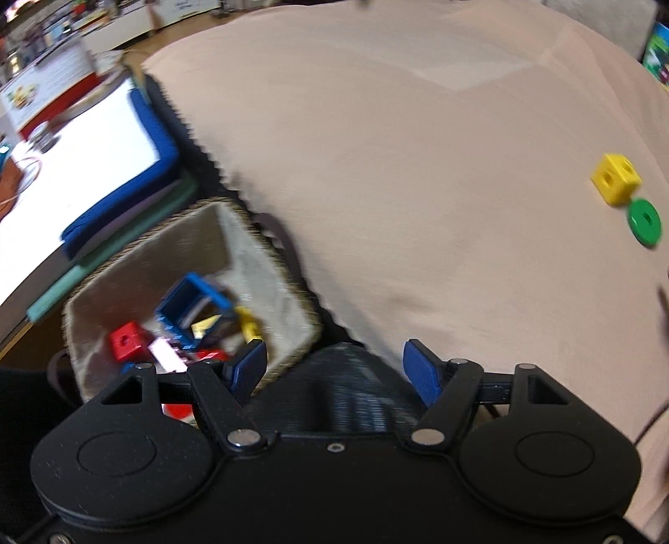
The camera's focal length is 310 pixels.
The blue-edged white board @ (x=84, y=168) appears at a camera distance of 38.2 cm.
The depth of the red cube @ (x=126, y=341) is 28.1 cm.
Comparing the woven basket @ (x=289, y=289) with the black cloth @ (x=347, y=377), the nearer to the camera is the black cloth.
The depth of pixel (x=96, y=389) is 21.8 cm.
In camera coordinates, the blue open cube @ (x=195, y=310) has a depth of 30.3 cm.
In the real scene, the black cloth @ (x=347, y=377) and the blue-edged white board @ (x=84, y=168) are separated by 53.8 cm, point to point.
